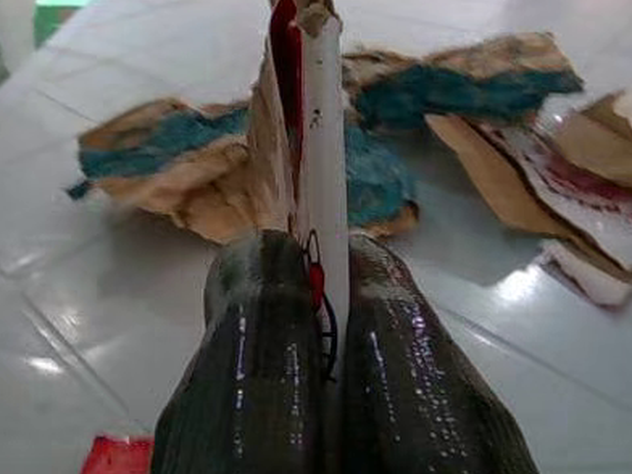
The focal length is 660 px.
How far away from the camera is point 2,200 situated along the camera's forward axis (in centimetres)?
32.4

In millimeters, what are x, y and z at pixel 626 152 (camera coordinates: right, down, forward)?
(137, -38, 301)

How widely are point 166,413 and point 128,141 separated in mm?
252

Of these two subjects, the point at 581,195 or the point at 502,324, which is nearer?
the point at 502,324

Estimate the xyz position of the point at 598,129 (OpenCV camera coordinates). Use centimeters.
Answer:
(13.1, -5.0, 31.6)

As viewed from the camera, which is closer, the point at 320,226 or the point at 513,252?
the point at 320,226

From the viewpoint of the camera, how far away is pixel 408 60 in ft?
1.290

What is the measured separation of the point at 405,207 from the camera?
27.8 cm

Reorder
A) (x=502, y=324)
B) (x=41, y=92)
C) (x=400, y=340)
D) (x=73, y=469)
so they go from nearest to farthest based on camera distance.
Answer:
(x=400, y=340)
(x=73, y=469)
(x=502, y=324)
(x=41, y=92)

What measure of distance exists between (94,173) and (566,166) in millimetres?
216

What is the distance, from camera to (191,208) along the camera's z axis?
28.0 centimetres

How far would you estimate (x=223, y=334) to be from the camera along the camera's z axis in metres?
0.067

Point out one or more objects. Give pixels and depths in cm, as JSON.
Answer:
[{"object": "red shred", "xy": [112, 468], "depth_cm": 17.8}]

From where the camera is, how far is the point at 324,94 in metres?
0.073

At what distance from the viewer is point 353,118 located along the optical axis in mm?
354

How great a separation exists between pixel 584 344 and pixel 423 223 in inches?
3.41

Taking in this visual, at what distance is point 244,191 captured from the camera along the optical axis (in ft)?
0.964

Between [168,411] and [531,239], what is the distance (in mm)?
233
